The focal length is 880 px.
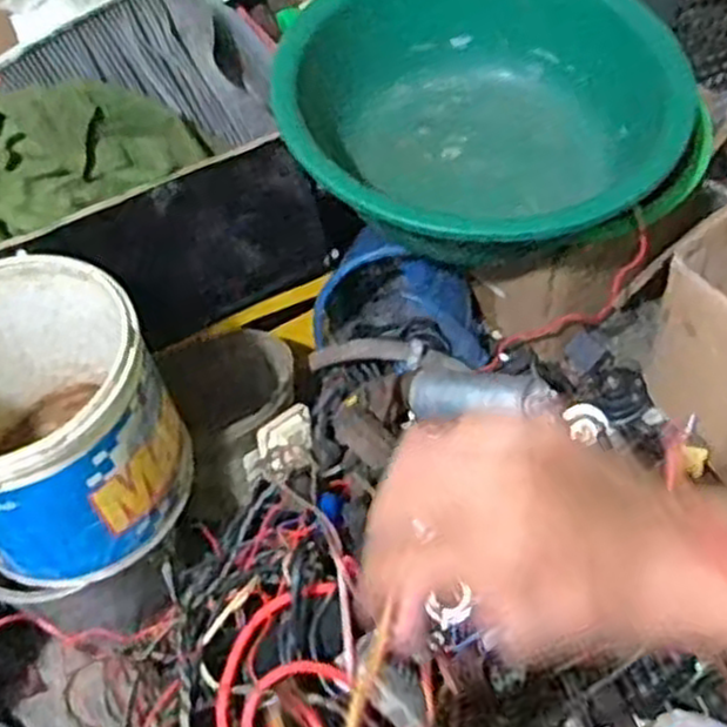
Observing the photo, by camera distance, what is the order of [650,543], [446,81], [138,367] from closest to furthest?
1. [650,543]
2. [138,367]
3. [446,81]

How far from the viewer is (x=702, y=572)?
0.32 meters

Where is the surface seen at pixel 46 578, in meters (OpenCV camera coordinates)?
(-0.240, 0.159, 0.721)

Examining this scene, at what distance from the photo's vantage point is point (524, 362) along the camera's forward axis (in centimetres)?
92.3

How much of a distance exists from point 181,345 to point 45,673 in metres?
0.32

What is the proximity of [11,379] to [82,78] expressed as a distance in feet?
0.87

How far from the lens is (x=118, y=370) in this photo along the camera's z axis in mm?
617

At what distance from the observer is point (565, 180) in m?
0.80

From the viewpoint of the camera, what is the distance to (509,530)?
0.33 meters

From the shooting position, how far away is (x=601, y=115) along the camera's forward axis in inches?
32.38

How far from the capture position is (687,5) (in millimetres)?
889

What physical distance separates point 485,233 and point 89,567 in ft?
1.30

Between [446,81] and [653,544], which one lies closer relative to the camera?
[653,544]

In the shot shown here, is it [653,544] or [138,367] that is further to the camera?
[138,367]

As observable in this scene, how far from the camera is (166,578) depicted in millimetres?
809

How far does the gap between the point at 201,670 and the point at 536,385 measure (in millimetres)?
353

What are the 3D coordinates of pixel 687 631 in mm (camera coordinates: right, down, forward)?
(116, 93, 321)

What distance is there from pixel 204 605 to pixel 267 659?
7.9cm

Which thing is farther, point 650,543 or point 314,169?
point 314,169

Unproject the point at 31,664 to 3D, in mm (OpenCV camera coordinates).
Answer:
(-301, 268, 874)

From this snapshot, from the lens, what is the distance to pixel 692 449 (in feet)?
2.66

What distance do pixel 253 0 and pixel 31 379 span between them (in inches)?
16.84

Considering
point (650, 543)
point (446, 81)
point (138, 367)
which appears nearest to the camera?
point (650, 543)
